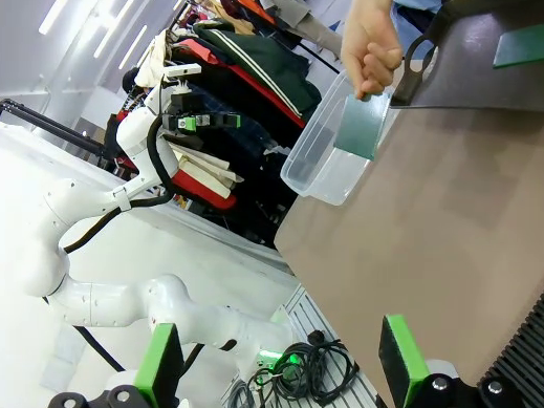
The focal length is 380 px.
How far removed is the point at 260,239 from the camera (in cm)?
257.8

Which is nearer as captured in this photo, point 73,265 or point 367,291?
point 367,291

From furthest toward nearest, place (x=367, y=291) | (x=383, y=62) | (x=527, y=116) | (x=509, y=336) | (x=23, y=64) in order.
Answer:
(x=23, y=64), (x=367, y=291), (x=527, y=116), (x=383, y=62), (x=509, y=336)

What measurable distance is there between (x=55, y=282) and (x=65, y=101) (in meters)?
4.861

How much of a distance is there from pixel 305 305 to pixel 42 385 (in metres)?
2.130

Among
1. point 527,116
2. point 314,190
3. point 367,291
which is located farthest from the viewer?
point 314,190

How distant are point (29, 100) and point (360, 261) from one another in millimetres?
3812

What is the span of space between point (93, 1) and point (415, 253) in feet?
13.926

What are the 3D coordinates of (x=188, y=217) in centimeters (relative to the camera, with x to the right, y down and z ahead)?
(-51.7, 8.2, 229.1)

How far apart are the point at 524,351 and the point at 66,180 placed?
91.0 centimetres

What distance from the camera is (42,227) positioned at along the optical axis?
0.744 meters

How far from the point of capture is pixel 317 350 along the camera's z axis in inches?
34.07

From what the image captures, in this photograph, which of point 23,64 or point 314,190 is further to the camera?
point 23,64

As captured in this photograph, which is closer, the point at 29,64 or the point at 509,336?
the point at 509,336

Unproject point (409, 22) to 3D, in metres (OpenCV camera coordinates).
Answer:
(0.717, -0.961, 1.747)

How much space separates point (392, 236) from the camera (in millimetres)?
655

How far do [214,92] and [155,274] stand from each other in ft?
3.323

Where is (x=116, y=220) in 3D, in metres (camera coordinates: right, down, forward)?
(-0.801, 0.081, 1.842)

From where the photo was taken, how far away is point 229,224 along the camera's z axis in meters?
2.540

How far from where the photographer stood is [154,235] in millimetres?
1918

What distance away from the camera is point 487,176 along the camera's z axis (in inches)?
20.39

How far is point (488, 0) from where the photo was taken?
574mm

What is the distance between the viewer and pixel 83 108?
6.019 m
